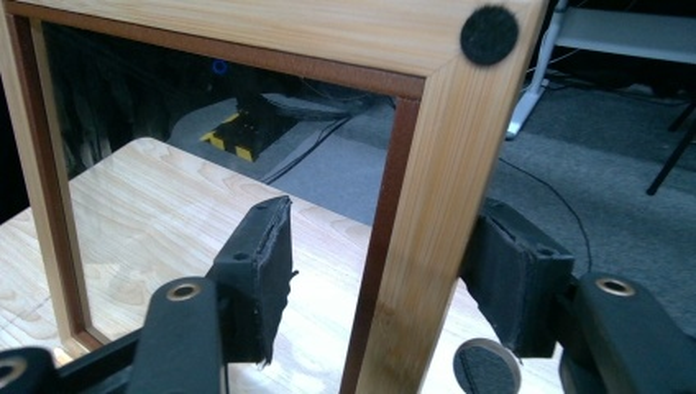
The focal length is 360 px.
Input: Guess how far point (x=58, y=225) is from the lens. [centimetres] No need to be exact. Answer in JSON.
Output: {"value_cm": 20}
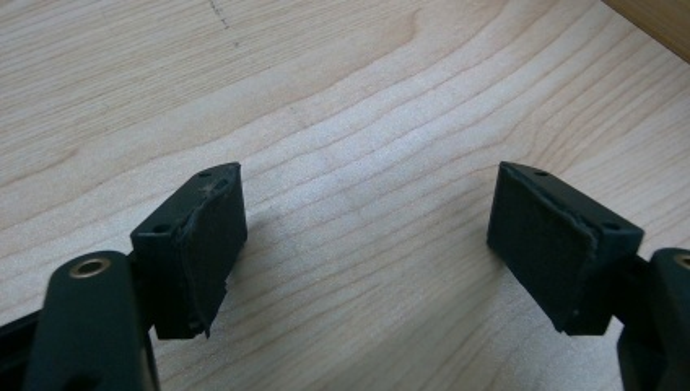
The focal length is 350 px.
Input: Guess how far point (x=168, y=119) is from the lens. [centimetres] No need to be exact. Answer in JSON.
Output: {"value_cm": 12}
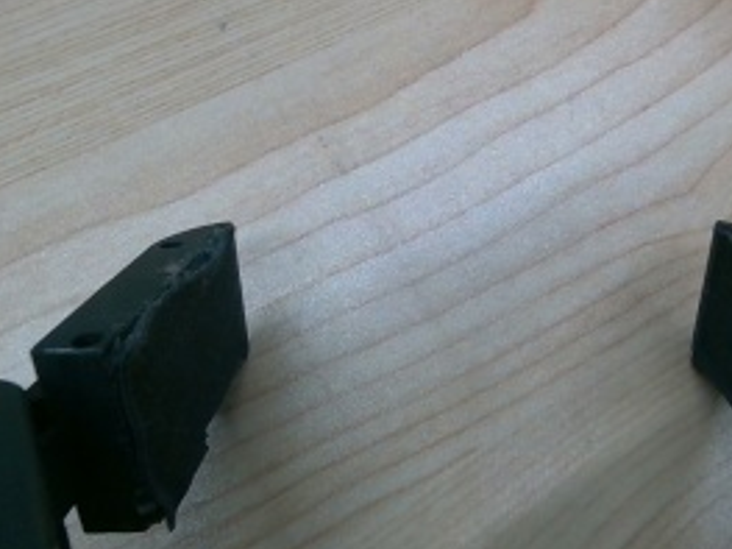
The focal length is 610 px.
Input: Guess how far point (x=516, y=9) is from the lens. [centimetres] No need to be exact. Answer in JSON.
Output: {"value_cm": 13}
